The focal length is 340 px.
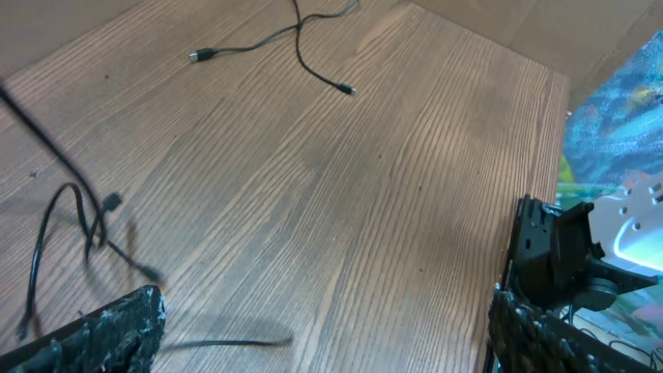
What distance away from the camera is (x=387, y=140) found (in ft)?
1.80

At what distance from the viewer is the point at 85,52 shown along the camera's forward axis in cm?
52.5

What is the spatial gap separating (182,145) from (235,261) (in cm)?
18.8

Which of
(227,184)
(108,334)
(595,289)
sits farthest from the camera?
(227,184)

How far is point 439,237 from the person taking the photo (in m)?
0.47

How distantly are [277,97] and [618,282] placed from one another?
0.49 m

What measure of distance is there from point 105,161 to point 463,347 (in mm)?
512

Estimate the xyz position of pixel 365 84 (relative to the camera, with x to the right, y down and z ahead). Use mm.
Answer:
(59, -185, 607)

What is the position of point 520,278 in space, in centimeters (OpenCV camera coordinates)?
(23.0, 11.1, 40.9)

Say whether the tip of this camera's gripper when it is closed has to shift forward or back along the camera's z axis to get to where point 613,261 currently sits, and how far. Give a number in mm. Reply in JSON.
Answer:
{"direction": "forward", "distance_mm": 189}

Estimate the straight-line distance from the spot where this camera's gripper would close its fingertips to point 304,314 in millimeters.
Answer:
316

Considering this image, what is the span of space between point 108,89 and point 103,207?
0.20m

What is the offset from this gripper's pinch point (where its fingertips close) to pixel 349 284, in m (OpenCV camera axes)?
(0.022, 0.087, 0.322)

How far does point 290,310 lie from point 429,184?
0.28m

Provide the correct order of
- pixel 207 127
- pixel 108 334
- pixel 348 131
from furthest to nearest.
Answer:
1. pixel 348 131
2. pixel 207 127
3. pixel 108 334

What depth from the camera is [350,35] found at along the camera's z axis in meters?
0.67

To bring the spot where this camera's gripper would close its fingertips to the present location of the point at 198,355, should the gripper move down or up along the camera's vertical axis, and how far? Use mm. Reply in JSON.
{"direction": "down", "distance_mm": 142}

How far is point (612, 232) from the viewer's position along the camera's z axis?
0.28m

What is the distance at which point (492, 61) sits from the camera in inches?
28.37

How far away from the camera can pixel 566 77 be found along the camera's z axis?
0.75m

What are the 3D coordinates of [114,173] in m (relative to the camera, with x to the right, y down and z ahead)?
(-0.283, -0.018, 0.433)

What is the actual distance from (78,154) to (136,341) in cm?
46.3

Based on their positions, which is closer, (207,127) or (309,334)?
(309,334)

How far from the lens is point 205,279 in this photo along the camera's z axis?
38.8cm

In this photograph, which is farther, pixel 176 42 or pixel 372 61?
pixel 372 61

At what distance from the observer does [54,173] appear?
41.8 centimetres

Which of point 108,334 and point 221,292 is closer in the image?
point 108,334
